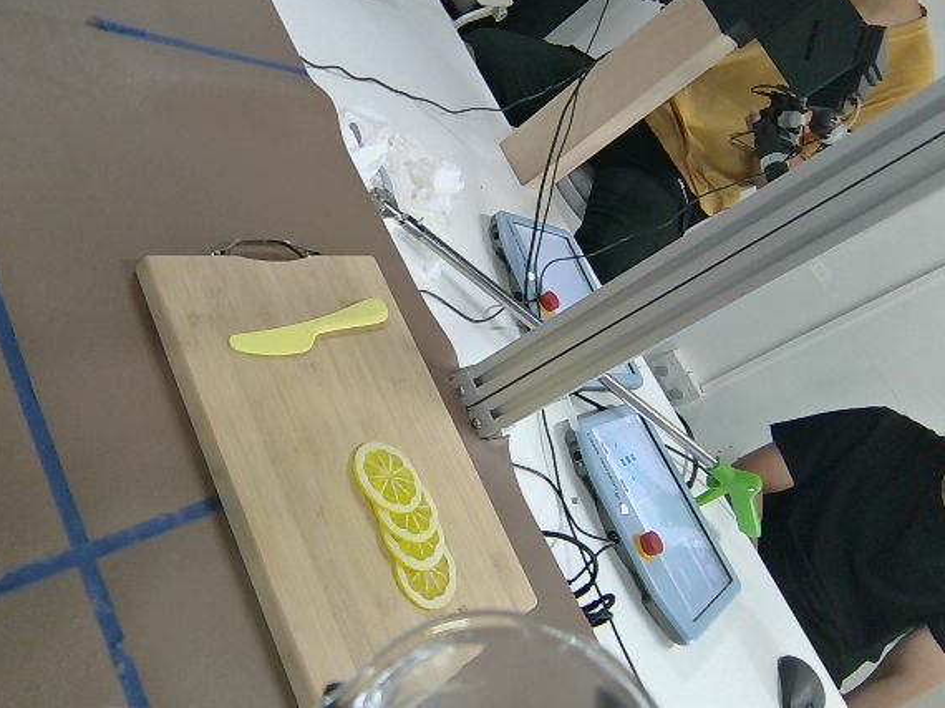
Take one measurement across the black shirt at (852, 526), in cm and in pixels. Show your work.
True span ≈ 49.1 cm
Opposite edges: (852, 410), (852, 670)
Span in pixels = 670 - 410 = 260 px
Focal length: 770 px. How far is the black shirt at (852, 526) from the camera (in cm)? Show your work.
Depth = focal length * true span / span in pixels = 770 * 49.1 / 260 = 145.4 cm
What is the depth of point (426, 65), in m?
1.323
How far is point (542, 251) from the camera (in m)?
1.198
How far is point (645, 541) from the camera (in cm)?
94.1
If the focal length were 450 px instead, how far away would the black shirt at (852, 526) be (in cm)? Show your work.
Depth = focal length * true span / span in pixels = 450 * 49.1 / 260 = 85.0 cm
